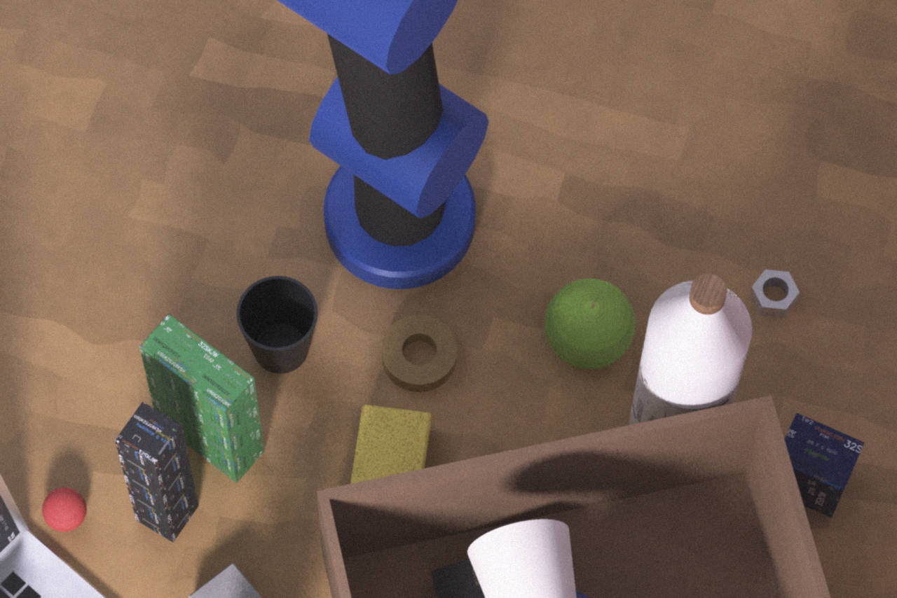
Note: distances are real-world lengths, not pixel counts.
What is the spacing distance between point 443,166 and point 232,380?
10.40 inches

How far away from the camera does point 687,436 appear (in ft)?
8.232

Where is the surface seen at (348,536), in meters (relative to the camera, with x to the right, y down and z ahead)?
(-0.088, 0.210, 2.548)

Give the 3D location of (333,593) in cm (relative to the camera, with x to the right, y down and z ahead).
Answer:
(-10.1, 25.9, 254.1)

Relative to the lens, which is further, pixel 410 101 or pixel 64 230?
pixel 64 230

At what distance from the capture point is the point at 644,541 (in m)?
2.610

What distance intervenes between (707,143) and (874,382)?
0.939 feet

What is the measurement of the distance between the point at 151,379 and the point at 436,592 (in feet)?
1.033

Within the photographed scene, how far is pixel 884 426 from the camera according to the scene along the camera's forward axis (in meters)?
2.660

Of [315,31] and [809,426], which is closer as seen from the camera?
[809,426]

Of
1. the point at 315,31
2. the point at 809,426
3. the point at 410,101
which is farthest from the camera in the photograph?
the point at 315,31

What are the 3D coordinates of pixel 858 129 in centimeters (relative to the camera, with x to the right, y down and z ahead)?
(39.5, -16.3, 278.1)

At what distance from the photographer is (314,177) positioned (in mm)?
2754

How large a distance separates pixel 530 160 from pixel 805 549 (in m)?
0.527

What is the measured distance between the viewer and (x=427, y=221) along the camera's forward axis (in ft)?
8.724

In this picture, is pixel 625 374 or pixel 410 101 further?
pixel 625 374

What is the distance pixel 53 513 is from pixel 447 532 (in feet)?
1.157

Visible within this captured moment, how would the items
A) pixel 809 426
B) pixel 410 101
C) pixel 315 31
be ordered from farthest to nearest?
pixel 315 31
pixel 809 426
pixel 410 101

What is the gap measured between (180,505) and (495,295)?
36.8cm

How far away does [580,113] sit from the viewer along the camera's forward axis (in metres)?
2.785

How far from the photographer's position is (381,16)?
7.172 ft

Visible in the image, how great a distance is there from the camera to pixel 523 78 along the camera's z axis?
279.9cm

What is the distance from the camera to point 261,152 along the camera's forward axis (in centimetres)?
276.4
